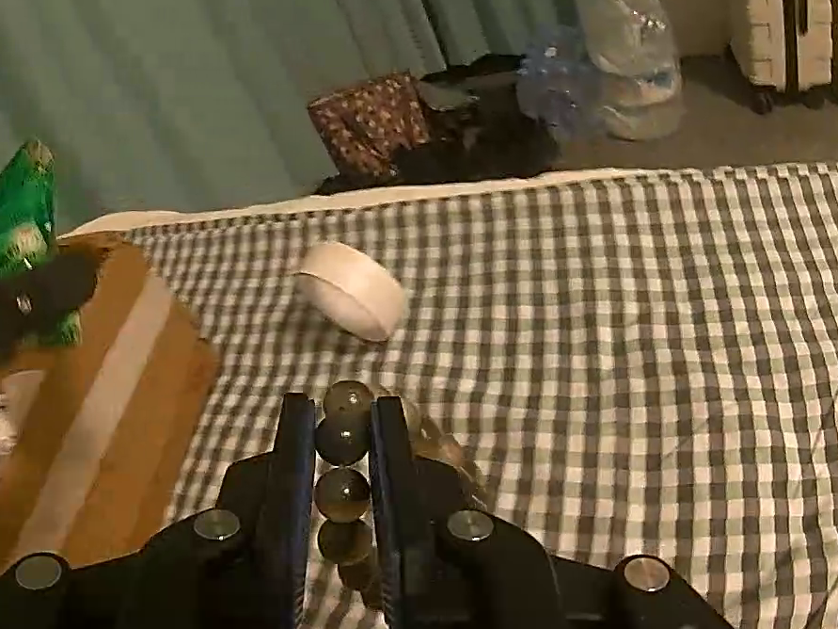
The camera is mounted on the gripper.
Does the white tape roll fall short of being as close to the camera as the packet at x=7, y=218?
yes

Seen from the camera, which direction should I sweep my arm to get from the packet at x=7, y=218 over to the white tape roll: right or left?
right

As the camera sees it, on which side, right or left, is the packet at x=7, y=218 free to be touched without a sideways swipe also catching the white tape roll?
left

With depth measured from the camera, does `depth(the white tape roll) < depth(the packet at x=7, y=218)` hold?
no

